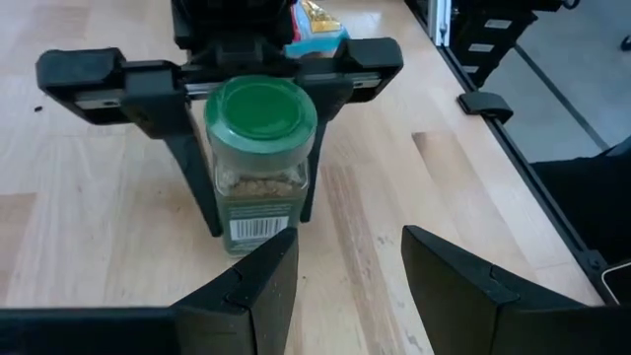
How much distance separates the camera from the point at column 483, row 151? 0.296 meters
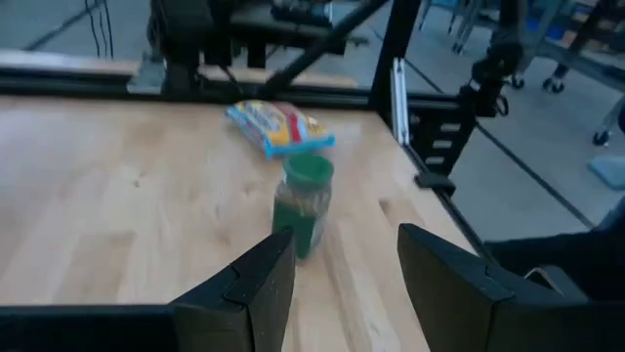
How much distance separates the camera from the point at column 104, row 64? 0.591 meters
